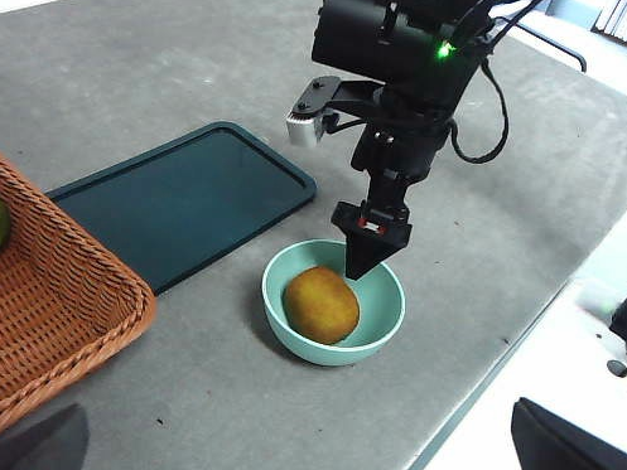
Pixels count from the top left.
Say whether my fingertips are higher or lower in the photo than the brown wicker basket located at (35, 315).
lower
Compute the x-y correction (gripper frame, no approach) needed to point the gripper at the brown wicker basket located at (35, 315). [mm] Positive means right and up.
(-216, -119)
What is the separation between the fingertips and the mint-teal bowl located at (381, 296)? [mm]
386
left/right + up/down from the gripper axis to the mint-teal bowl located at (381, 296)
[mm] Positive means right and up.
(69, -120)
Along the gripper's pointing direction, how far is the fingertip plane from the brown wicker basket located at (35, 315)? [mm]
319
